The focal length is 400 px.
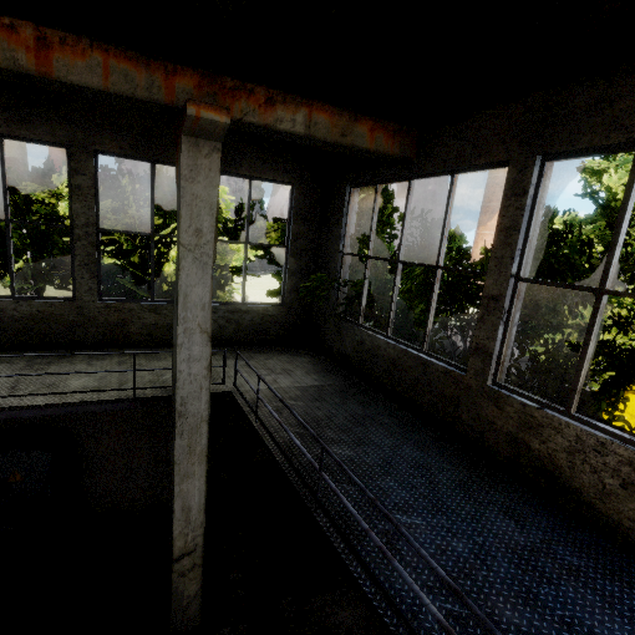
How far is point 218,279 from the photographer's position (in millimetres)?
11853

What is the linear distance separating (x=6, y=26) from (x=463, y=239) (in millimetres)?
24366

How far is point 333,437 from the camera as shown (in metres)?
5.06

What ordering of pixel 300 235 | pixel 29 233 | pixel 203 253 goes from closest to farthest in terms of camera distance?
pixel 203 253, pixel 300 235, pixel 29 233

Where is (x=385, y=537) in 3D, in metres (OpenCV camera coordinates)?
(0.59, 1.92, 3.37)

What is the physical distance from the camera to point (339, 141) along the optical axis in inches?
221

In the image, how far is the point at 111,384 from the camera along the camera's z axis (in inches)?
235

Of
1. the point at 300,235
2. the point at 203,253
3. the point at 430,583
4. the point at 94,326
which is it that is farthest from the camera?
the point at 300,235

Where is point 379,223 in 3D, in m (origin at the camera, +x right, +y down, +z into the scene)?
(3.05, -4.62, 20.18)

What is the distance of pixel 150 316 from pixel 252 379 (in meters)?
2.62

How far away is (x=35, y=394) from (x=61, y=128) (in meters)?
4.41

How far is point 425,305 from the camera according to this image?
9824 millimetres

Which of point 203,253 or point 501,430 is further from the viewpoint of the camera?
point 203,253

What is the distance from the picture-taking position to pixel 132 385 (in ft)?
19.7

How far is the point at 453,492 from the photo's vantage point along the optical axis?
13.6 ft

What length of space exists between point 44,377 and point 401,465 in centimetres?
537

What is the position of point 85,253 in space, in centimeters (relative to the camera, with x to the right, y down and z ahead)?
(-416, -113, 713)

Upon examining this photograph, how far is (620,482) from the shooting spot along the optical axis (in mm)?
3598

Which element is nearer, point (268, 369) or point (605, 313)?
point (268, 369)

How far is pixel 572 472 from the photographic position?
398cm

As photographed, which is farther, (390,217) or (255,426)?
(390,217)

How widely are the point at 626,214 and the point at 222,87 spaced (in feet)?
14.6

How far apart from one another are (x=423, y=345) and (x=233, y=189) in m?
70.9
